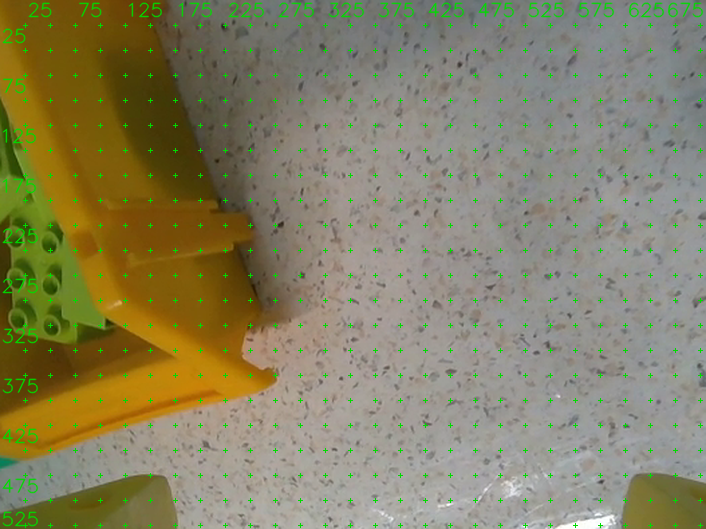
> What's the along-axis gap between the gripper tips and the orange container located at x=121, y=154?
About 8.3 centimetres.
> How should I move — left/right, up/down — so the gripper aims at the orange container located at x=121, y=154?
7.8 centimetres to the left; 4.5 centimetres up.
